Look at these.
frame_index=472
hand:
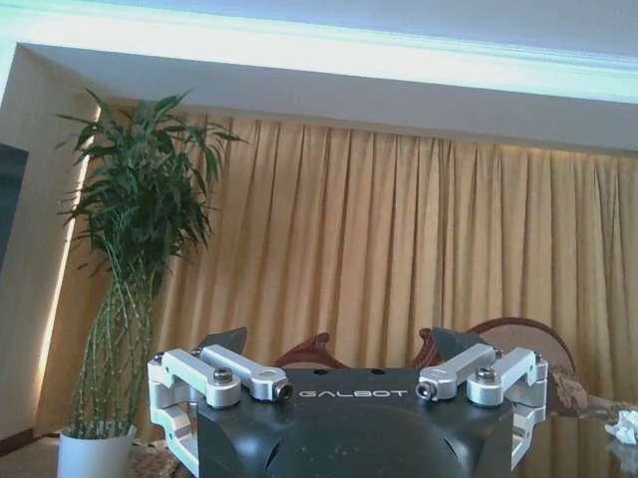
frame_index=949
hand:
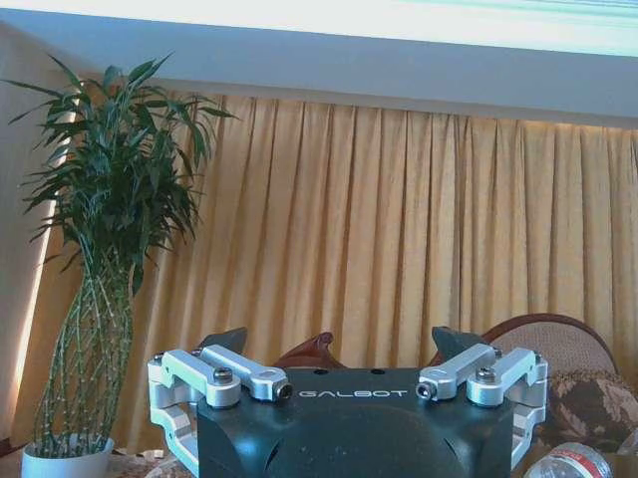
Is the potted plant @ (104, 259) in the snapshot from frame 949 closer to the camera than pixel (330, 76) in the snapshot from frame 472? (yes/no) Yes
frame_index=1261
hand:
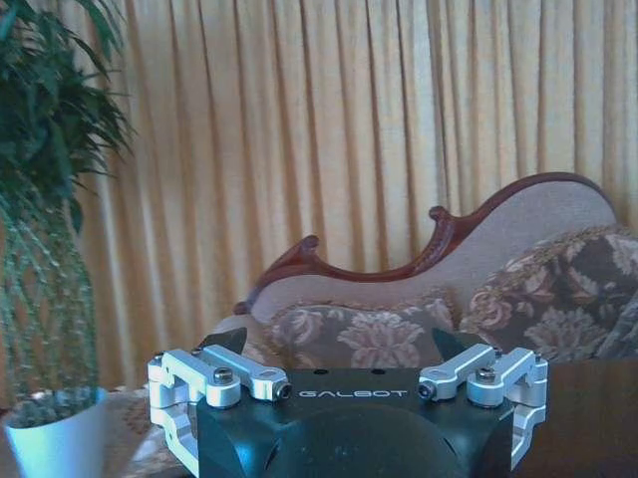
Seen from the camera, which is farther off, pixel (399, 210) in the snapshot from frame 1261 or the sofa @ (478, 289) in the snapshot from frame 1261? pixel (399, 210) in the snapshot from frame 1261
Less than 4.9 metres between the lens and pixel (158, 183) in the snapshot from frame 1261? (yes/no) Yes
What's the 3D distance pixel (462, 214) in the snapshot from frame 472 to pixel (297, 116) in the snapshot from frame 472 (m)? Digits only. 1.35
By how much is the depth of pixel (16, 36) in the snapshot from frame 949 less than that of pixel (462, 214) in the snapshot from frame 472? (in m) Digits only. 0.74
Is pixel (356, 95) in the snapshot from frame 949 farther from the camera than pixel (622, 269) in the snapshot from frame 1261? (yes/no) Yes
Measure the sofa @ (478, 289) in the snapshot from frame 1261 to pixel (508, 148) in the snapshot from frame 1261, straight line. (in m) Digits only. 1.09
